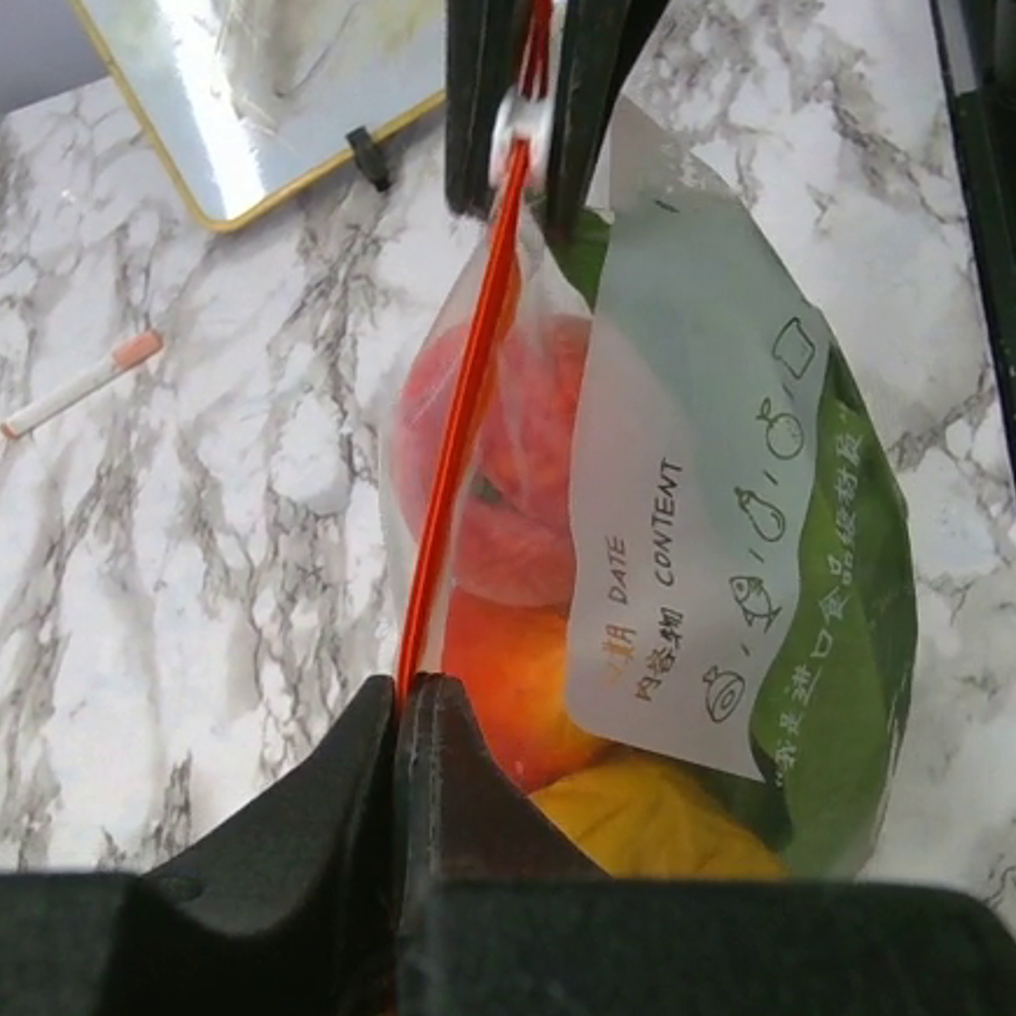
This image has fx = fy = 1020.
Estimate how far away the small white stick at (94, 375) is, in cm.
67.8
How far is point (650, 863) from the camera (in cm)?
17.7
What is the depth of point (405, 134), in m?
0.624
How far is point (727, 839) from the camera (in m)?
0.189
